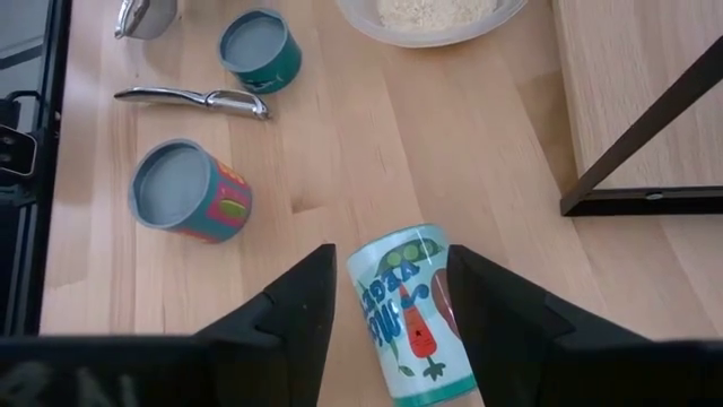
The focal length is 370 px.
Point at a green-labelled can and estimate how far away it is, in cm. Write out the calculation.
Location: (260, 51)
Opposite edges: (233, 21), (291, 80)
Apparent size = sqrt((291 - 233)**2 + (80 - 21)**2) = 83 px
Physical size ~ 7.0 cm
Depth = focal length * physical size / apparent size = 370 * 7.0 / 83 = 31.2 cm
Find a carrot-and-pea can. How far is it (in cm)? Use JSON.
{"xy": [398, 266], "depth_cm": 19.2}
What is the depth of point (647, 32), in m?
0.219
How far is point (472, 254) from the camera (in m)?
0.097
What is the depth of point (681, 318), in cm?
20.9
